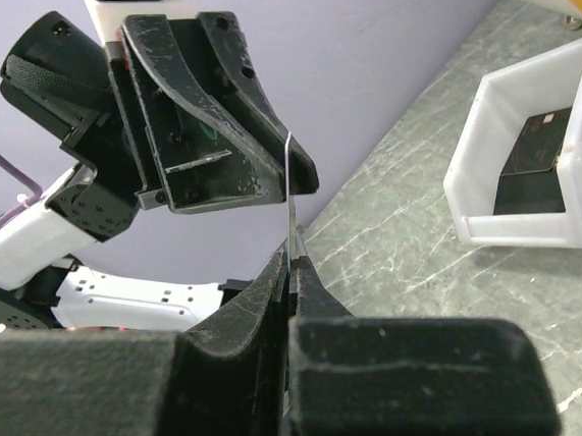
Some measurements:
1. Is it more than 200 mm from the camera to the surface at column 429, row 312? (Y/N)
Y.
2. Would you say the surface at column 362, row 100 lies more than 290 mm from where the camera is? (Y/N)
Y.
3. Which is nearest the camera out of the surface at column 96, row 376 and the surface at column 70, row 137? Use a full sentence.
Measured from the camera, the closer of the surface at column 96, row 376 and the surface at column 70, row 137 is the surface at column 96, row 376.
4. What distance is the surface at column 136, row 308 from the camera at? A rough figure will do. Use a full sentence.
The distance from the camera to the surface at column 136, row 308 is 452 mm.
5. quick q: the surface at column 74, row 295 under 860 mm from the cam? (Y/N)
Y.
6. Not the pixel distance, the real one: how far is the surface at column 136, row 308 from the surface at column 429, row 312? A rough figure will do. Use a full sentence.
The distance separating the surface at column 136, row 308 and the surface at column 429, row 312 is roughly 322 mm.
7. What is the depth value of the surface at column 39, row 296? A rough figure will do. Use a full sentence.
The z-distance from the camera to the surface at column 39, row 296 is 455 mm.
